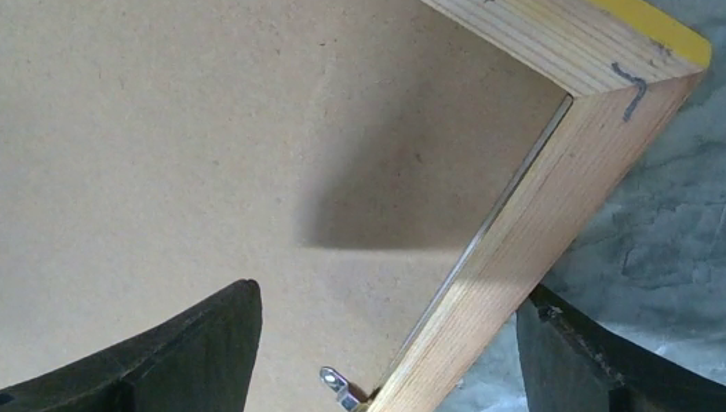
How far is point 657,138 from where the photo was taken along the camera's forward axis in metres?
0.117

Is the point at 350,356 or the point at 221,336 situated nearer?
the point at 221,336

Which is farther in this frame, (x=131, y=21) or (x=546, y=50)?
(x=131, y=21)

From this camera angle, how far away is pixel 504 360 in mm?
163

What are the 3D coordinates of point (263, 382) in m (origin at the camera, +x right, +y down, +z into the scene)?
(-0.033, 0.059, 0.202)

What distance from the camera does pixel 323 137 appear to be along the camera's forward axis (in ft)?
0.489

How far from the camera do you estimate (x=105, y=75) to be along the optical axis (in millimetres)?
175

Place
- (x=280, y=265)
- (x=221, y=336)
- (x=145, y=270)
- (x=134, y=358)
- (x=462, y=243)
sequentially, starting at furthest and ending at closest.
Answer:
(x=145, y=270), (x=280, y=265), (x=462, y=243), (x=221, y=336), (x=134, y=358)

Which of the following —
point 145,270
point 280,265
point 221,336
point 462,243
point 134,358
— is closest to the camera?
point 134,358

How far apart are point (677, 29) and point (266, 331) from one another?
141mm

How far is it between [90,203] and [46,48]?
0.050 meters

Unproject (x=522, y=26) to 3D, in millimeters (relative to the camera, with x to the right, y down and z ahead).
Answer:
(31, -34, 113)

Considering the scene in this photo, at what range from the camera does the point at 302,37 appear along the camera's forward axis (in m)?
0.140

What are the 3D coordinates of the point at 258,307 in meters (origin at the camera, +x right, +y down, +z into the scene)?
(-0.026, 0.025, 0.150)

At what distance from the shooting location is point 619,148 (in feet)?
0.375

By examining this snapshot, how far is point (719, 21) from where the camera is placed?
0.338 feet

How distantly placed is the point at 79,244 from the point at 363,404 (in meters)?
0.115

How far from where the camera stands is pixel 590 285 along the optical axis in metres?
0.140

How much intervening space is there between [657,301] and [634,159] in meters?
0.038

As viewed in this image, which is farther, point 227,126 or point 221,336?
point 227,126

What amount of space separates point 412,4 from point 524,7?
0.079 feet

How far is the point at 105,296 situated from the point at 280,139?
0.367 feet

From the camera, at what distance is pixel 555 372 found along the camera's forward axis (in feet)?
0.347
